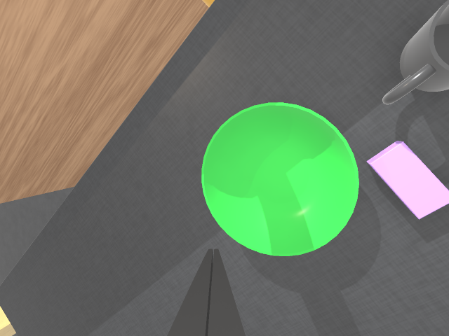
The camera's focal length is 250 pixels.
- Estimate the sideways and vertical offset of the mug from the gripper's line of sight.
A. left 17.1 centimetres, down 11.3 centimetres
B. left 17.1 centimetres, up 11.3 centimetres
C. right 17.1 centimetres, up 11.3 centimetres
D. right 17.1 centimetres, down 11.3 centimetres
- C.
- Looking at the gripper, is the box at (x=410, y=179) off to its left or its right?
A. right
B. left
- A.
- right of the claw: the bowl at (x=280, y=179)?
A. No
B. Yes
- B.
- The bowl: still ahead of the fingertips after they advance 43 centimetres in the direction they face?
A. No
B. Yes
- A.
